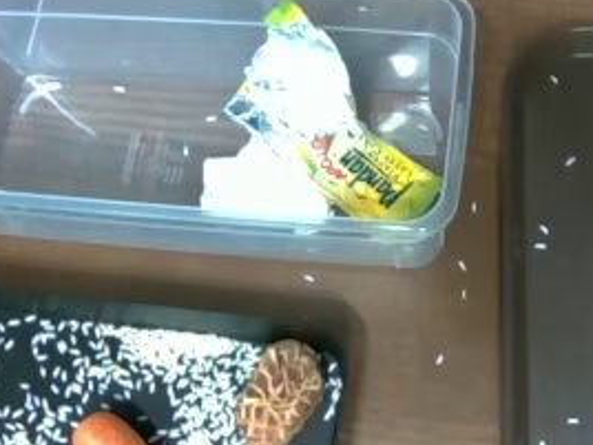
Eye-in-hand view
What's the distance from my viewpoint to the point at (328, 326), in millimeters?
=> Approximately 420 mm.
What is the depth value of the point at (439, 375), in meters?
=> Approximately 0.396 m.
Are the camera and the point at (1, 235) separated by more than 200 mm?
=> Yes.
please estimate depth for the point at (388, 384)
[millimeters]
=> Approximately 401 mm.
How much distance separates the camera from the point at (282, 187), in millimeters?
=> Approximately 432 mm.
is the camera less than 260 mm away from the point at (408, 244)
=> No.
